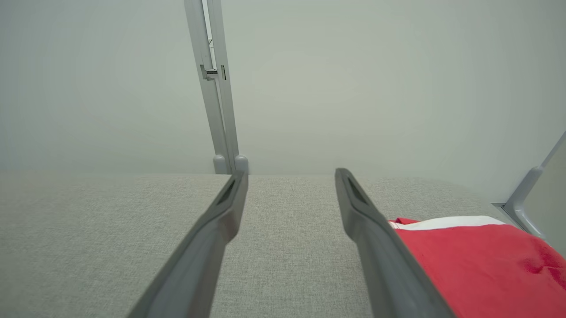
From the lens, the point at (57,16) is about 49.7 centimetres away.
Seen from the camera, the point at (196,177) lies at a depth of 38.7 centimetres.
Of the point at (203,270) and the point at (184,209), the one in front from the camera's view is the point at (203,270).
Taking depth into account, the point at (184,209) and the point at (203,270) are 27.8 centimetres apart.
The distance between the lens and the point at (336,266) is 24.0 centimetres.
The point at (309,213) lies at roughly 30.8 centimetres from the camera.
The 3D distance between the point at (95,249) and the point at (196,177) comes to 17.0 centimetres.
